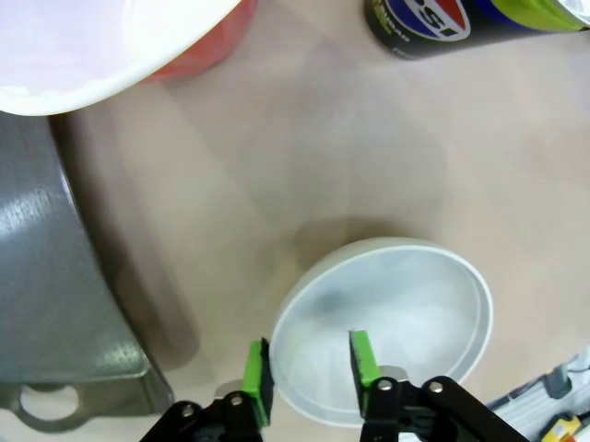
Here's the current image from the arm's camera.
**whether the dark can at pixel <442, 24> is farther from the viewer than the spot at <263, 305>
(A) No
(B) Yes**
A

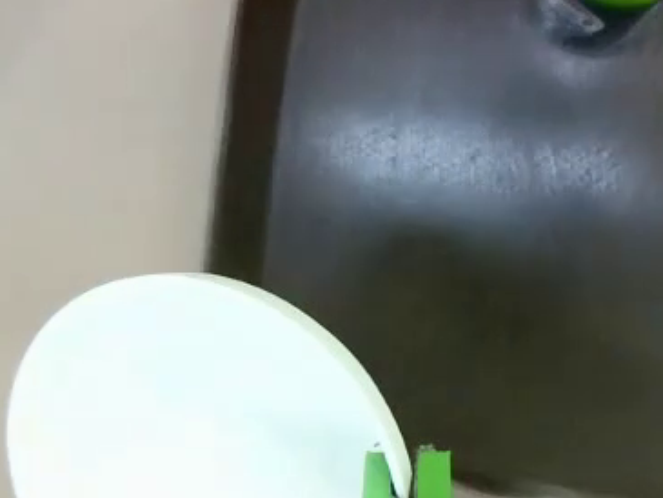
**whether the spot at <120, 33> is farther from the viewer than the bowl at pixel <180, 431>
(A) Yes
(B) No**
A

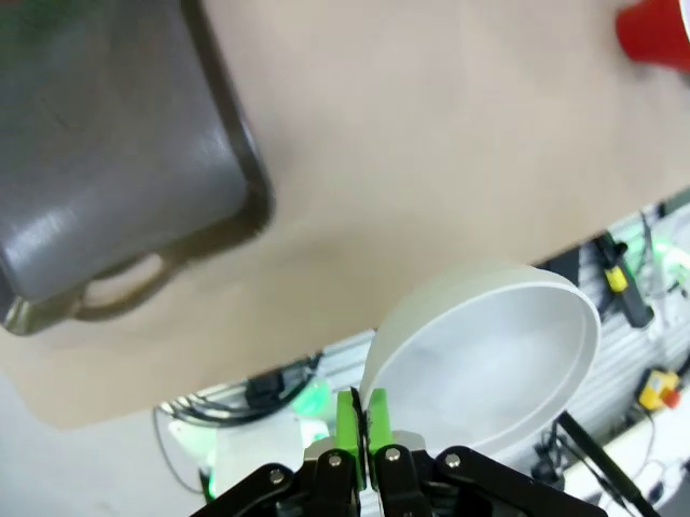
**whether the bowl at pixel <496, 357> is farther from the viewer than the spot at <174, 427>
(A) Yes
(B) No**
B

